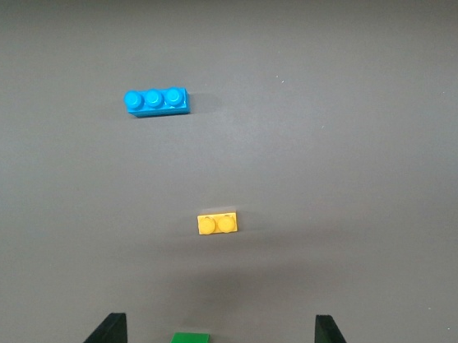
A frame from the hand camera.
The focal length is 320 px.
<question>Compared with the spot now at the image centre, does the longer blue three-stud brick at (x=153, y=102) slip out of the picture earlier or later when the camera turns right?</question>
<answer>earlier</answer>
<question>Looking at a transparency of this image from its reverse side, is the longer blue three-stud brick at (x=153, y=102) to the left or right?</question>
<answer>right</answer>
